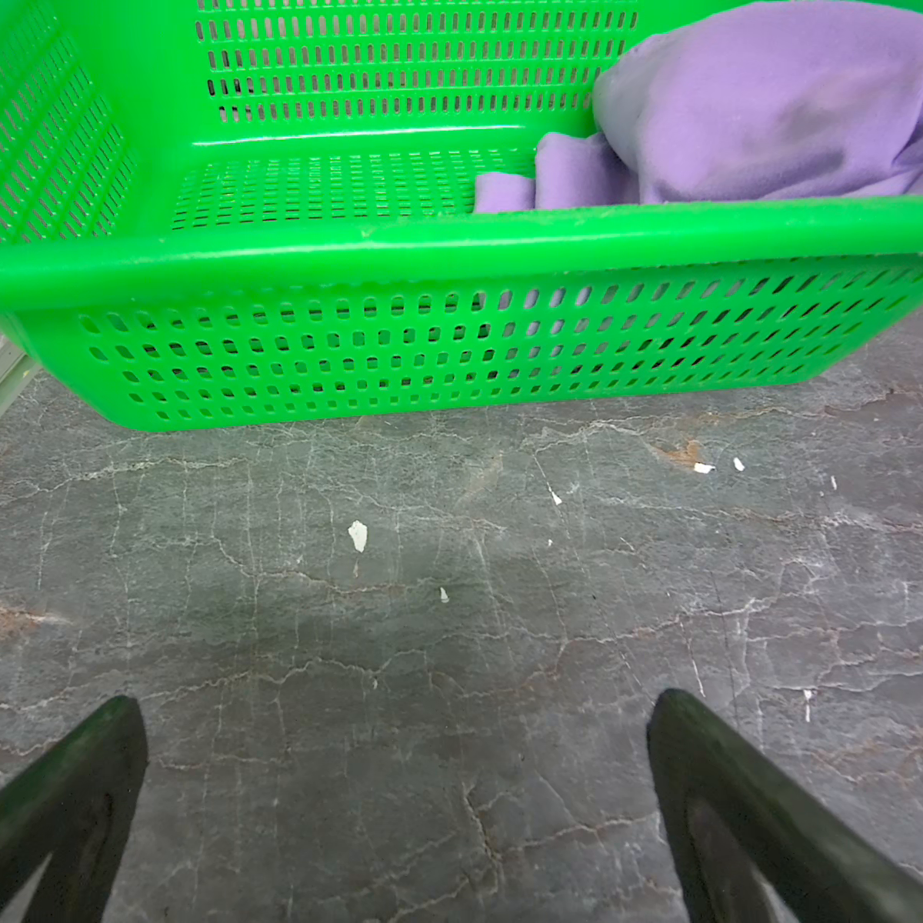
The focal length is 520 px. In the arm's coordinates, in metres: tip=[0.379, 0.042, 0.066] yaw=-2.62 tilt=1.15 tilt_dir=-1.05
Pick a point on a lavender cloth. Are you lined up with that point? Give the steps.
Lavender cloth: at (806, 98)
Where the gripper would land if it went straight down: (392, 786)
Error right in the picture ≈ 0.144 m
Error up in the picture ≈ 0.176 m
Picture right, in the arm's axes = (cos(yaw), sin(yaw)) = (cos(-2.62), sin(-2.62)) = (-0.867, -0.498)
Picture up, in the arm's axes = (-sin(yaw), cos(yaw)) = (0.498, -0.867)
Move = error right × picture right + error up × picture up = 0.144 × (-0.867, -0.498) + 0.176 × (0.498, -0.867) = (-0.037, -0.224) m
New position = tip + move = (0.379, 0.042) + (-0.037, -0.224) = (0.342, -0.182) m
Distance to move = √((-0.037)² + (-0.224)²) = 0.227 m
Lined up (within 0.02 m)? 0.227 ≥ 0.02, so no
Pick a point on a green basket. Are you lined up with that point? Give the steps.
Green basket: at (221, 164)
Where the gripper would land if it went straight down: (392, 786)
Error right in the picture ≈ -0.094 m
Error up in the picture ≈ 0.279 m
Picture right, in the arm's axes = (cos(yaw), sin(yaw)) = (cos(-2.62), sin(-2.62)) = (-0.867, -0.498)
Picture up, in the arm's axes = (-sin(yaw), cos(yaw)) = (0.498, -0.867)
Move = error right × picture right + error up × picture up = -0.094 × (-0.867, -0.498) + 0.279 × (0.498, -0.867) = (0.220, -0.195) m
New position = tip + move = (0.379, 0.042) + (0.220, -0.195) = (0.599, -0.153) m
Distance to move = √(0.220² + (-0.195)²) = 0.294 m
Lined up (within 0.02 m)? 0.294 ≥ 0.02, so no
